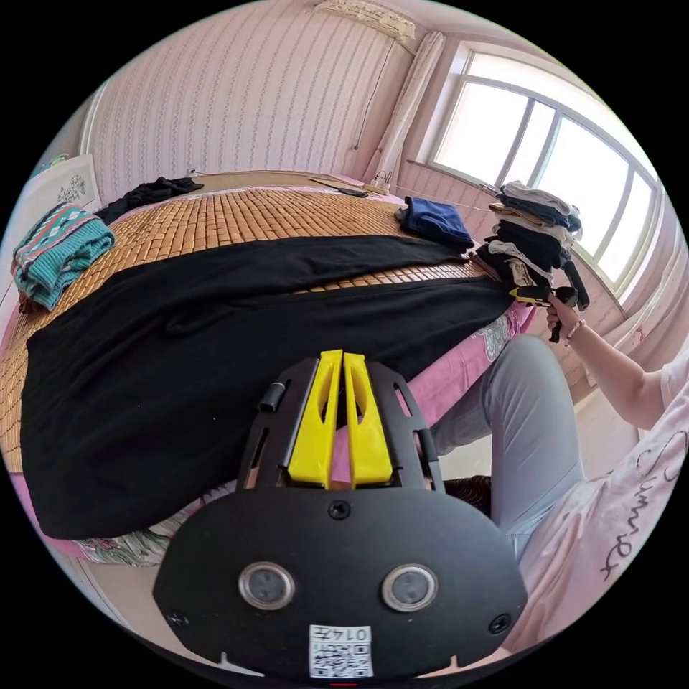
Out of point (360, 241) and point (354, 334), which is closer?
point (354, 334)

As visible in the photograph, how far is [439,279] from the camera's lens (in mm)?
412

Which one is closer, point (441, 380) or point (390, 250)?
point (441, 380)

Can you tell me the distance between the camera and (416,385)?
238 mm

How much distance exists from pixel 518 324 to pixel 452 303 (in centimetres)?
37.5

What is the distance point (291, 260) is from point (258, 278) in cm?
8.6

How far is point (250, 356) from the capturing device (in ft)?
0.62

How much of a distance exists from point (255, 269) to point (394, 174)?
258.3 centimetres

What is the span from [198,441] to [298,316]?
170mm

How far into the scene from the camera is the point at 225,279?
232 mm

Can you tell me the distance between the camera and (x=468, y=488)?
398 mm

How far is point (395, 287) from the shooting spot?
331 millimetres

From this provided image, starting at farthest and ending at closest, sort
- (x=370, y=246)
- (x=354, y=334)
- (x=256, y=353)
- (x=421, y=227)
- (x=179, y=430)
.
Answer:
(x=421, y=227)
(x=370, y=246)
(x=354, y=334)
(x=256, y=353)
(x=179, y=430)

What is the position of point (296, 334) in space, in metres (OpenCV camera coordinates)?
(-0.056, -0.018, 0.219)

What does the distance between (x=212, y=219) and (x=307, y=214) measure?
29.0 centimetres

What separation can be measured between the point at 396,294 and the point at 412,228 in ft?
1.62

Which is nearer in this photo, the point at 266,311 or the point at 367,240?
the point at 266,311

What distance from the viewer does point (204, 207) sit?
0.49 m

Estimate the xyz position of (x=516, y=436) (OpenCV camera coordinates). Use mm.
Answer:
(370, 184, 322)

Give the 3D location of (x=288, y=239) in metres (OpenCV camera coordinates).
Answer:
(-0.119, -0.228, 0.365)

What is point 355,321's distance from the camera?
0.26 metres

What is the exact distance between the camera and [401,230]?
2.146 feet

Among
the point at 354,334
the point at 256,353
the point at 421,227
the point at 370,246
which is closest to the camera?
the point at 256,353
